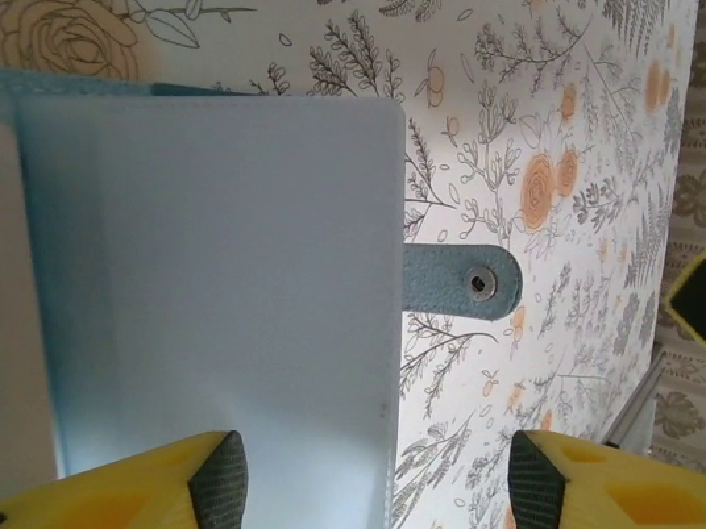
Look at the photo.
At what distance from the camera does pixel [4, 399] appear, in millimetres? -> 86 millimetres
Of pixel [161, 320] and pixel [477, 233], which one is farther from the camera? -> pixel [477, 233]
what is distance of pixel [601, 365] to the camera
Report lengths in millimetres. -> 411 millimetres
distance from camera to pixel [196, 183], in millimetres? -> 90 millimetres
Find the distance between pixel [519, 130] and the camera. Report lengths in millimetres. -> 234 millimetres
Report the point-to-point distance between pixel [477, 233] and pixel [519, 130]. Report lengths in millimetres. -> 55 millimetres
